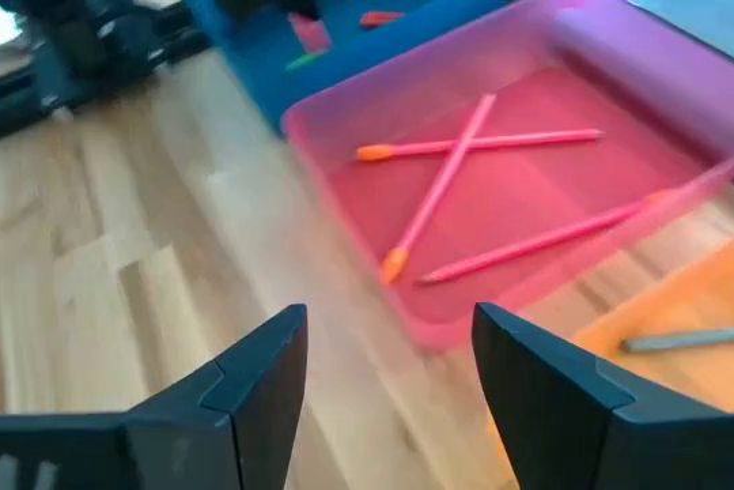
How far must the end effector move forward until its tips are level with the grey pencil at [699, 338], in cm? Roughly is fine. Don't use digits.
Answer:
Twelve centimetres.
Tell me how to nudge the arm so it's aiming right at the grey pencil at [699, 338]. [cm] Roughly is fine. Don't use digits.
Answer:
Right eighteen centimetres; down eight centimetres.
